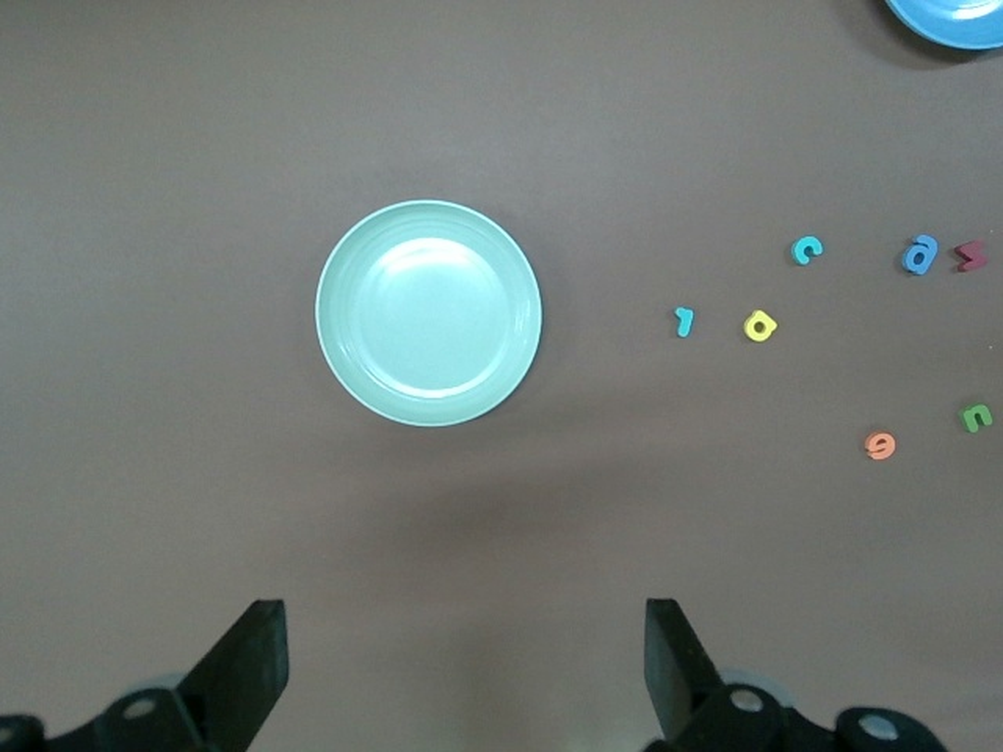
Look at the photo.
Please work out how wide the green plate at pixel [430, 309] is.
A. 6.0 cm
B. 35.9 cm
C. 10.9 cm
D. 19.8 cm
D
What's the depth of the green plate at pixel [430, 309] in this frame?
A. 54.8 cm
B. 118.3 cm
A
